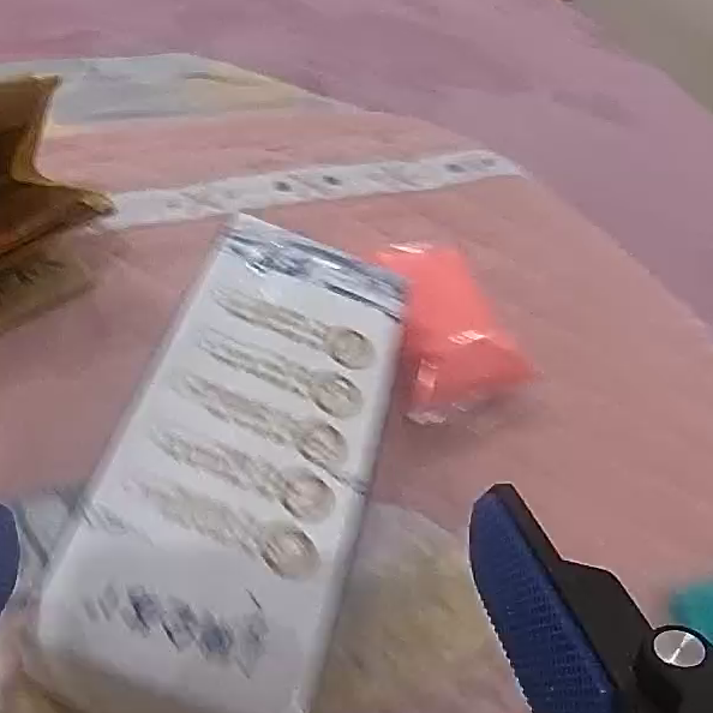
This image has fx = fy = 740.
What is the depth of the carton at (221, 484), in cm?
14.8
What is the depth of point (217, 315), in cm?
17.1
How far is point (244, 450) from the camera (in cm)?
14.9
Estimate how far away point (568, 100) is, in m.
0.986
